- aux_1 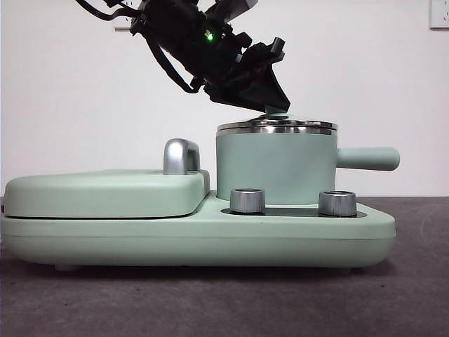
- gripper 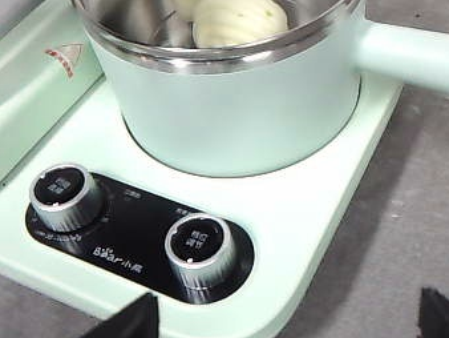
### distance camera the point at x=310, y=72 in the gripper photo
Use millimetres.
295 mm

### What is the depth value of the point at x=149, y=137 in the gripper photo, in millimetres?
342 mm

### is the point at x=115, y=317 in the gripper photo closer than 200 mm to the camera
yes

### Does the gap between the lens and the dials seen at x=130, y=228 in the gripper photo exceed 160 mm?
yes

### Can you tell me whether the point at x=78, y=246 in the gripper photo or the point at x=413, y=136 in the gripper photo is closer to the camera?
the point at x=78, y=246 in the gripper photo

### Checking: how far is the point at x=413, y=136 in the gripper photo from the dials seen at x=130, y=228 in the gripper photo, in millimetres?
207 mm

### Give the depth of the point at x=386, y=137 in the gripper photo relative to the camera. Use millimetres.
413 mm

